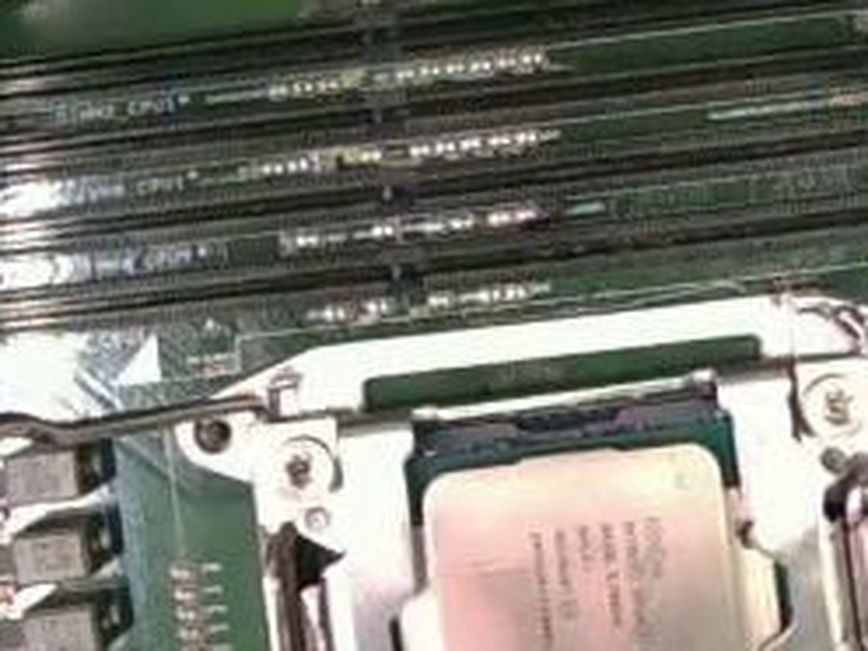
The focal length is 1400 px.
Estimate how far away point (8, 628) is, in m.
0.184
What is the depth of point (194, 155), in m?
0.184
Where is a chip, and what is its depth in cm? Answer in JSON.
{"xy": [579, 568], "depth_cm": 17.7}
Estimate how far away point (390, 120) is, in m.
0.183
